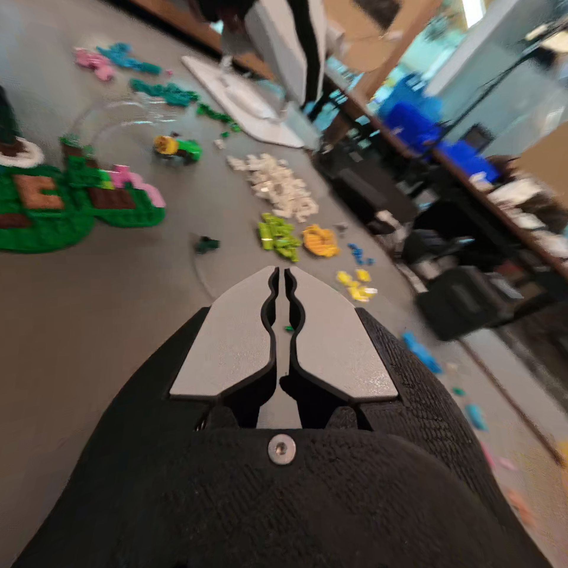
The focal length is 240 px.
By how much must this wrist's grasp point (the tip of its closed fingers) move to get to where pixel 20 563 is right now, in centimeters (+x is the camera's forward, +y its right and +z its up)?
(-10.5, -4.3, -5.4)

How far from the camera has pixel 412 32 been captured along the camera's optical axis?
207.3 cm

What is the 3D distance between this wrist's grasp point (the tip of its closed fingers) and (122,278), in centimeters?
10.5

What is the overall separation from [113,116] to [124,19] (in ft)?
1.053

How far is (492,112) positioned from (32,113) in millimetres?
4090

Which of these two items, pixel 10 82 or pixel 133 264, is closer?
pixel 133 264

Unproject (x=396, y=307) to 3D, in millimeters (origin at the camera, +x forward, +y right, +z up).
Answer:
(326, 154, -32)

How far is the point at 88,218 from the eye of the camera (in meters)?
0.160

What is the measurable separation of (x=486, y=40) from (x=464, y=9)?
498 millimetres

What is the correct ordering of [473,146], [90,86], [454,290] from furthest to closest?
1. [473,146]
2. [454,290]
3. [90,86]

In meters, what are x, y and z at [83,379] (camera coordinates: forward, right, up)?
(0.117, -0.099, -0.047)

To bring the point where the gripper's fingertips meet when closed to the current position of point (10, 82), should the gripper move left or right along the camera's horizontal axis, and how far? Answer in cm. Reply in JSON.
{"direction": "left", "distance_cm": 22.3}

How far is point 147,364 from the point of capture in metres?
0.073

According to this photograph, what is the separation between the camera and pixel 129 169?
211 millimetres

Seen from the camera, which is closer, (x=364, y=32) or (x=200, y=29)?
(x=364, y=32)

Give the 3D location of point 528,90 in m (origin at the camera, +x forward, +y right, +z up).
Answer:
(2.541, 2.604, 2.067)

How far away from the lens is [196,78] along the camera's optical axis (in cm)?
41.2

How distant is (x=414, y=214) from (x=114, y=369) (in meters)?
0.543

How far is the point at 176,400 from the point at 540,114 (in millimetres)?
4106

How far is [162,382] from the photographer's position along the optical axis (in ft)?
0.222

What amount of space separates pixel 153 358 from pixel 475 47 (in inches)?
174.06

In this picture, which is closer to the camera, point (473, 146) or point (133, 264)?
point (133, 264)

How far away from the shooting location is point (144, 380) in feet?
0.224

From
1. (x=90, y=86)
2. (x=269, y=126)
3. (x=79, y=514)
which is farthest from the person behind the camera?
(x=269, y=126)

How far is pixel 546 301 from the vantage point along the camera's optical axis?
1409mm

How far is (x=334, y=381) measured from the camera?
0.068 meters

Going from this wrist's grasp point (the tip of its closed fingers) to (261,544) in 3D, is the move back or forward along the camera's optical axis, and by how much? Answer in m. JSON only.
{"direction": "back", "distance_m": 0.106}
